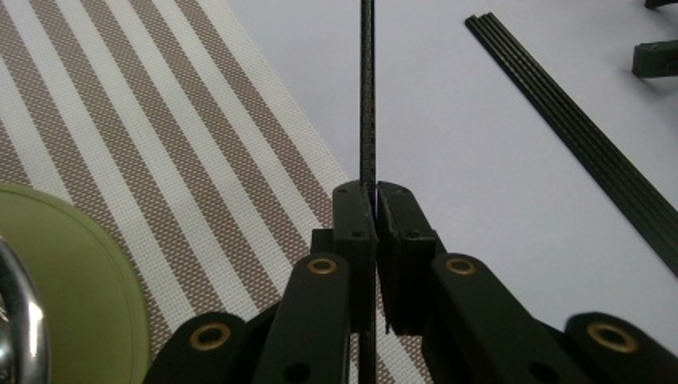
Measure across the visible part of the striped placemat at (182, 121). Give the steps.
Actual span ≈ 12.0 cm
Edges: (68, 201), (266, 63)
Span in pixels = √((266 - 68)² + (201 - 63)²) = 241 px
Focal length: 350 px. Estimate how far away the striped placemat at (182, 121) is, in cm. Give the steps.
Distance from the camera = focal length · actual span / span in pixels = 350 · 12.0 / 241 = 17.4 cm
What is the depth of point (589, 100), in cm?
23.4
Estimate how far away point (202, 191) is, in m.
0.167
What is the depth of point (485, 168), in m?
0.201
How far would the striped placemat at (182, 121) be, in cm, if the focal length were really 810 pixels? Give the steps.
Distance from the camera = focal length · actual span / span in pixels = 810 · 12.0 / 241 = 40.3 cm
